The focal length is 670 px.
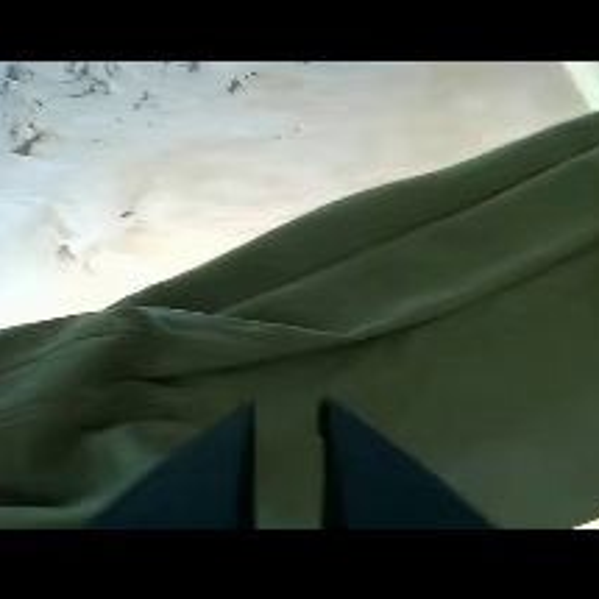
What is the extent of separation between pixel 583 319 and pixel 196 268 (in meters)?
0.243

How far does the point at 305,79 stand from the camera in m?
0.491

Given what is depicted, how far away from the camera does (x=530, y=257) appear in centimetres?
42.7

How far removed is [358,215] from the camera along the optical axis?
0.437 metres

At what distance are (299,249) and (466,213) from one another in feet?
0.370

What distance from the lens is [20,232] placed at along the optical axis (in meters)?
0.443

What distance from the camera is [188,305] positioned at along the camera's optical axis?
0.411 m

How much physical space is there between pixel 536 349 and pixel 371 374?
101 mm

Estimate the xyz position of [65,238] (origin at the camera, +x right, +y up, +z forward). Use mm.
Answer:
(-156, 41, 442)

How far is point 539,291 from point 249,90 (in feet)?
0.808

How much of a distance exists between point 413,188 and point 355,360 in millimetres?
126

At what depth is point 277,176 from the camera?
46.1cm

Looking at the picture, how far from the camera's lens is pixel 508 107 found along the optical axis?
0.490 meters

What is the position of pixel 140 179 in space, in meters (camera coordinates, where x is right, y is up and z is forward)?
(-0.110, 0.083, 0.460)

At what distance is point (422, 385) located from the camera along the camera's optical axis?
399 millimetres

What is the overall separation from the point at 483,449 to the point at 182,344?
0.184 metres

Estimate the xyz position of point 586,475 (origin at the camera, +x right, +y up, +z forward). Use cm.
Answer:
(16.1, -9.9, 38.0)

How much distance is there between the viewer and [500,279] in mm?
420
